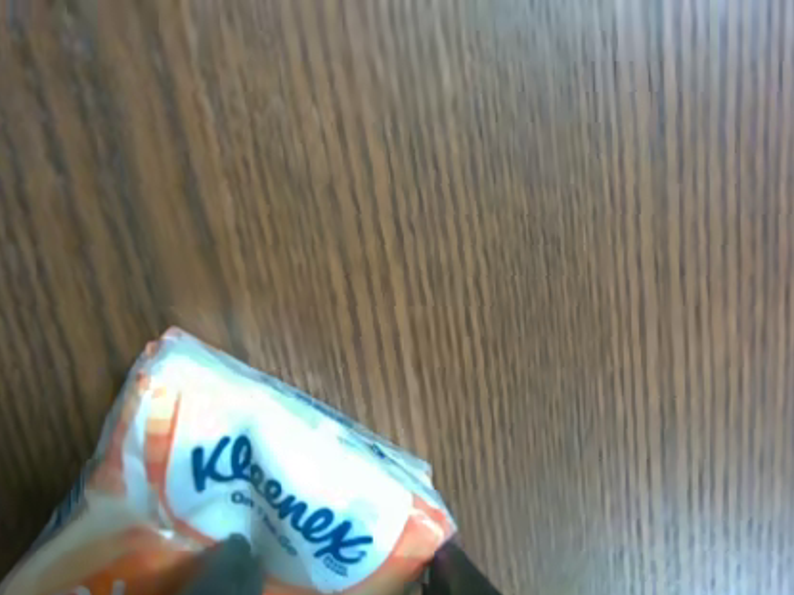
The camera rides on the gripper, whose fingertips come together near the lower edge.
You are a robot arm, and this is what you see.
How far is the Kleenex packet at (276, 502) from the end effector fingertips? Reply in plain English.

Measured from the fingertips, the Kleenex packet at (276, 502) is 0.7 in away.

